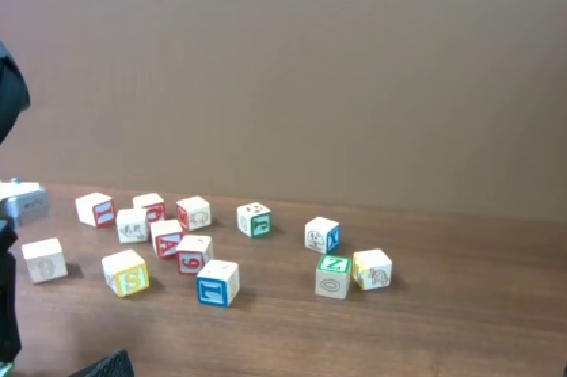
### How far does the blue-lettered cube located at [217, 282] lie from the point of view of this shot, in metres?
0.404 metres

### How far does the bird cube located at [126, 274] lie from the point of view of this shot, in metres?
0.413 metres

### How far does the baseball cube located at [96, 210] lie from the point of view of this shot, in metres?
0.535 metres

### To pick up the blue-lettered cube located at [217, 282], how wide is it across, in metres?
0.039 metres

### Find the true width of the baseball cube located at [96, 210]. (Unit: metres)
0.044 metres

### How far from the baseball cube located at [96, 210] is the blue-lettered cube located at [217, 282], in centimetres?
23.8 centimetres

